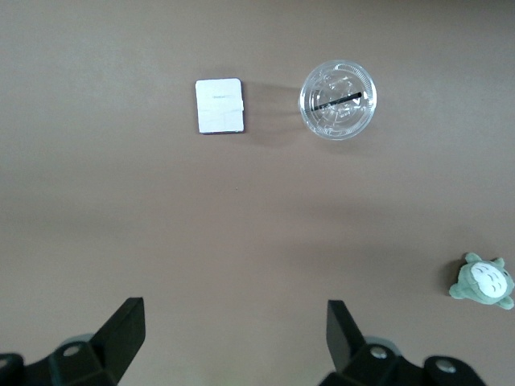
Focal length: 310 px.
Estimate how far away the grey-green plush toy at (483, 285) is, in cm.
55.5
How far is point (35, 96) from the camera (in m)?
0.515
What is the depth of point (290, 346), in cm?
62.9
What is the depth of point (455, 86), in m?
0.530
